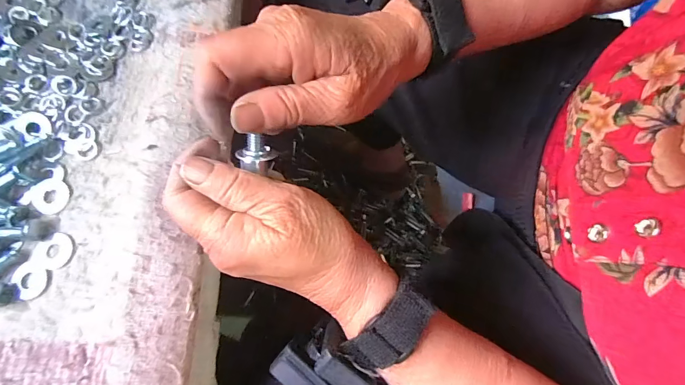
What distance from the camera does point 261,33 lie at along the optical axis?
0.527ft

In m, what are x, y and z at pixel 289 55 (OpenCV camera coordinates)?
(-0.024, -0.062, 0.164)

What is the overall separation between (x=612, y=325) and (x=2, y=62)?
0.434 metres

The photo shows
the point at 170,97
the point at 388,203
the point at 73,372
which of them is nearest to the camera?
the point at 73,372

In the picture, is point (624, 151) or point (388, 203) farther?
point (388, 203)

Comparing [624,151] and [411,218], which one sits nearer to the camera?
[624,151]

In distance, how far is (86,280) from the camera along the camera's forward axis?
0.216m

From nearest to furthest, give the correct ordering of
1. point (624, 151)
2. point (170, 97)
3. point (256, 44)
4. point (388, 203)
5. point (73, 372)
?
point (256, 44), point (73, 372), point (624, 151), point (170, 97), point (388, 203)

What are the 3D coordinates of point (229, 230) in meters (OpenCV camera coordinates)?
(-0.054, 0.018, 0.175)

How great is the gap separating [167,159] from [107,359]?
118 mm

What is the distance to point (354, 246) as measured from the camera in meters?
0.192

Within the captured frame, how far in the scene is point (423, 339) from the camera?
192 millimetres

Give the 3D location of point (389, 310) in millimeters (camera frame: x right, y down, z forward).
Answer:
(24, 59, 183)

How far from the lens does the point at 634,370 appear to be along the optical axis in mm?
205

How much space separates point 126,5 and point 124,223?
170 mm

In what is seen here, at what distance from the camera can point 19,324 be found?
209mm

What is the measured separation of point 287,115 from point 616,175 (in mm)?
203

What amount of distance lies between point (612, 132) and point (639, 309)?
0.103m

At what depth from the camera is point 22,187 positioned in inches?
9.25

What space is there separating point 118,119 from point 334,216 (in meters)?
0.170

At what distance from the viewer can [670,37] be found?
0.697 feet

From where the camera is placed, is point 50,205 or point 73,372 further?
point 50,205

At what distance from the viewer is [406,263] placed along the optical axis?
0.678 meters
